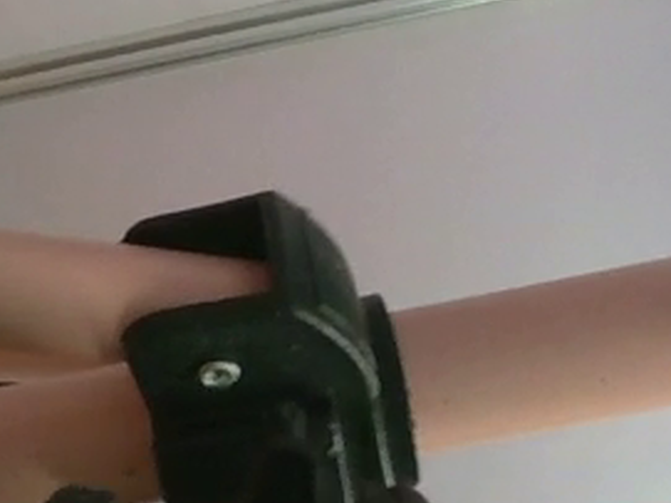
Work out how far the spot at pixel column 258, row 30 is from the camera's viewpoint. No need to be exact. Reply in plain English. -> About 0.85 m from the camera.
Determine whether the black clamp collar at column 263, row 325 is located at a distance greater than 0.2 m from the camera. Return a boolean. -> false
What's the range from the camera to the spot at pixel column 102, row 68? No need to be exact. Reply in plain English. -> Somewhere near 0.84 m.
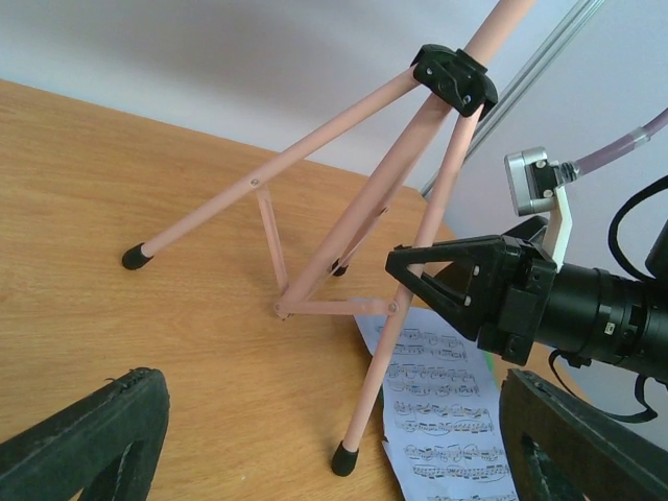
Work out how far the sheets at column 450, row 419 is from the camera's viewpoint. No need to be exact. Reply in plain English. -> About 0.46 m from the camera.
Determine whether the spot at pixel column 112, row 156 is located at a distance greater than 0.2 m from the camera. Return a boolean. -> true
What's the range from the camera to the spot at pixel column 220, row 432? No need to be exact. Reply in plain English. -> Somewhere near 0.32 m.
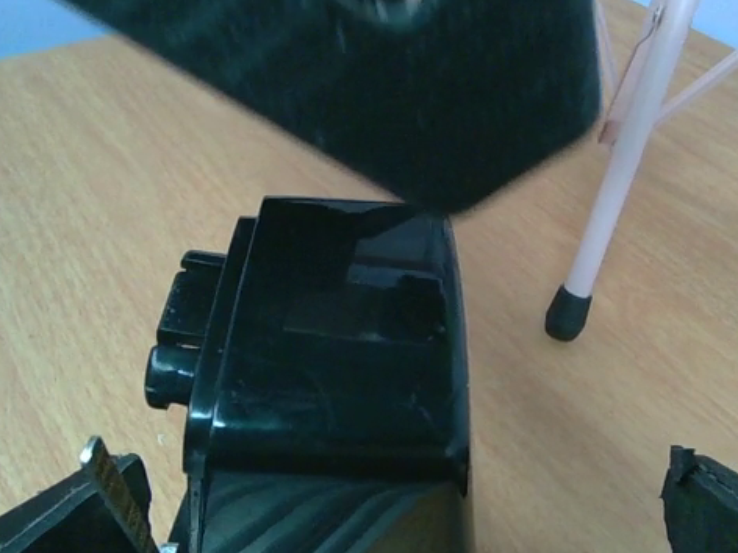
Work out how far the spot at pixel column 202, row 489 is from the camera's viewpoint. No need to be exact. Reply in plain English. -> About 0.06 m from the camera.
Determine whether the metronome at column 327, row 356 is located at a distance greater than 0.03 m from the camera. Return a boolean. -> true
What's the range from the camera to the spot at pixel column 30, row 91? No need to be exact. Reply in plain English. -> Somewhere near 0.45 m.
